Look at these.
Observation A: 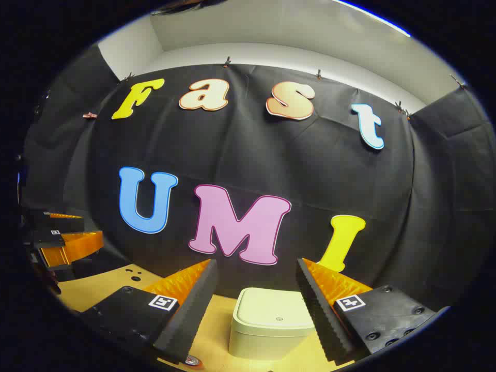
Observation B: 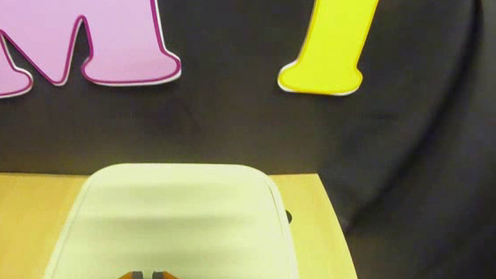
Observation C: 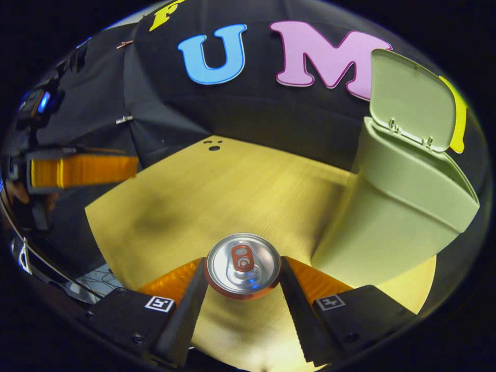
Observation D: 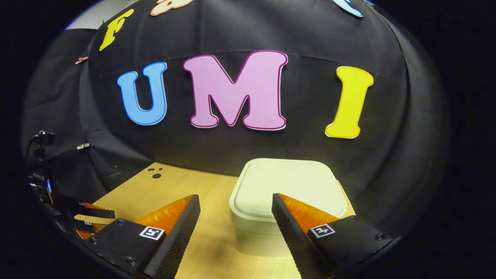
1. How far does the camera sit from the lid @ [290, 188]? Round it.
~24 cm
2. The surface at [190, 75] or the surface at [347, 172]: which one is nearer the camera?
The surface at [190, 75]
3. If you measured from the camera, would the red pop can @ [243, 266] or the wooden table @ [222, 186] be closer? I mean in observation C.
The red pop can
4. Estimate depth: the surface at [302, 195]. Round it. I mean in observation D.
~22 cm
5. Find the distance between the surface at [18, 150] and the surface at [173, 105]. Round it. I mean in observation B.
~38 cm
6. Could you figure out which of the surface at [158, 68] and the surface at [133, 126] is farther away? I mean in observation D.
The surface at [133, 126]
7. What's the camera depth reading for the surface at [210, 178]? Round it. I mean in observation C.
~52 cm
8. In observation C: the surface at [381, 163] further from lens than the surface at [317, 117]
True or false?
False
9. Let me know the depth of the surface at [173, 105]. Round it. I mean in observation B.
~45 cm
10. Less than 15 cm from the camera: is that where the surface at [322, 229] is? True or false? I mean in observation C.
False
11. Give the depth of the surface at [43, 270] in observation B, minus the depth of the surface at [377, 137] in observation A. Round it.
-18 cm
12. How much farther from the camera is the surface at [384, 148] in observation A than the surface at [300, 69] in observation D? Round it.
17 cm
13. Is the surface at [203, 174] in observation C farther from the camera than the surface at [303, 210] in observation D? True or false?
True
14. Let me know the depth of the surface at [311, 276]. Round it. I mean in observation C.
~9 cm
